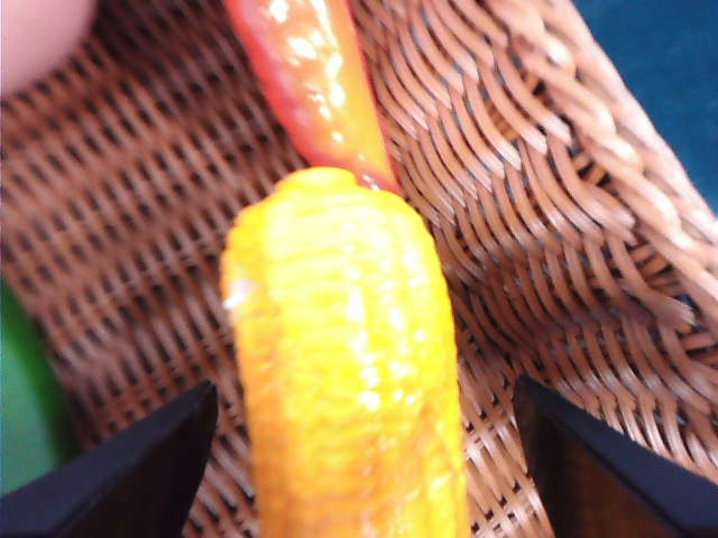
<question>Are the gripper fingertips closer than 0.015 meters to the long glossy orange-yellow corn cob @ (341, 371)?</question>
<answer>no</answer>
